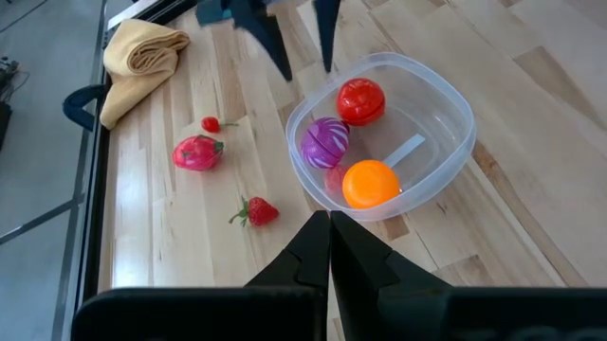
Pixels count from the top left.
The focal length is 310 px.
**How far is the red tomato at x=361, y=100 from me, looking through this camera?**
The red tomato at x=361, y=100 lies at roughly 12.5 in from the camera.

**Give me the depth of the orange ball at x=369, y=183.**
Looking through the camera, the orange ball at x=369, y=183 is about 10.8 in away.

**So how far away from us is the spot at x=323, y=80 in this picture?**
Seen from the camera, the spot at x=323, y=80 lies at a depth of 16.3 in.

